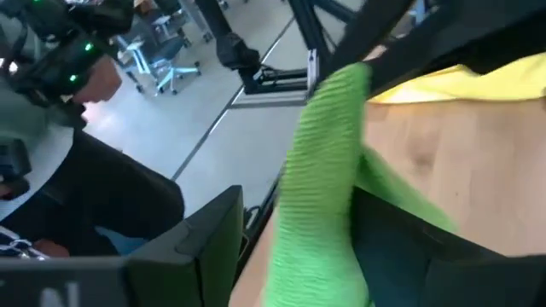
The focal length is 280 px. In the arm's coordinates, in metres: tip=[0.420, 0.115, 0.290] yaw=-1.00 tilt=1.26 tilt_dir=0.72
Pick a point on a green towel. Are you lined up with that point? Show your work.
Green towel: at (342, 111)
Where the gripper would land if it went straight down: (297, 199)
Offset right in the picture: about 0.028 m
Offset up in the picture: about 0.008 m
Picture right, in the arm's axes = (cos(yaw), sin(yaw)) = (cos(-1.00), sin(-1.00)) = (0.540, -0.841)
Picture up, in the arm's axes = (-sin(yaw), cos(yaw)) = (0.841, 0.540)
Move = offset right * picture right + offset up * picture up = 0.028 * (0.540, -0.841) + 0.008 * (0.841, 0.540) = (0.022, -0.019) m
Target = tip + move = (0.420, 0.115) + (0.022, -0.019) = (0.442, 0.096) m
Distance to move = sqrt(0.022^2 + (-0.019)^2) = 0.029 m
Lined up (within 0.02 m)? 0.029 >= 0.02, so no
